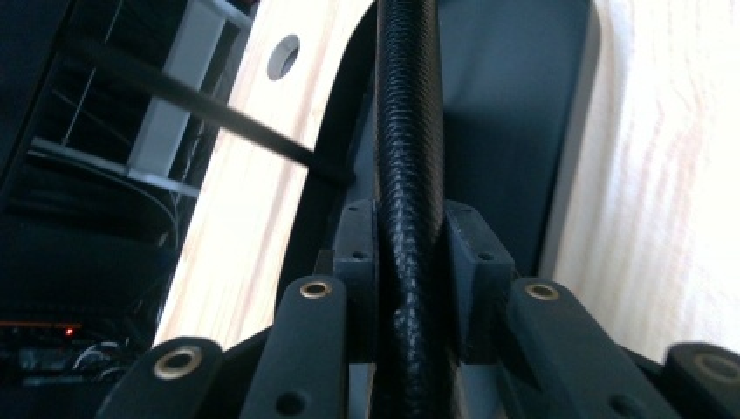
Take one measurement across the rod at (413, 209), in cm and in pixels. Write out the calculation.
Real size ≈ 1.6 cm
Opposite edges: (377, 209), (442, 209)
Apparent size = 442 - 377 = 65 px
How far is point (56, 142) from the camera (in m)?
1.225
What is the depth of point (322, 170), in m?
0.248
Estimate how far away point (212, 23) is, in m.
1.477
